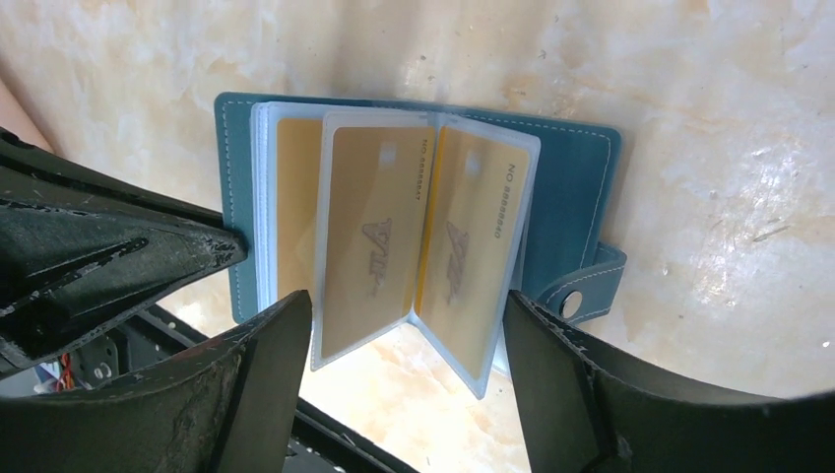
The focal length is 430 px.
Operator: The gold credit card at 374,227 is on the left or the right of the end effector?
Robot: left
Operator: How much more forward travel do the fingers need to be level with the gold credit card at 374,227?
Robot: 0.023 meters
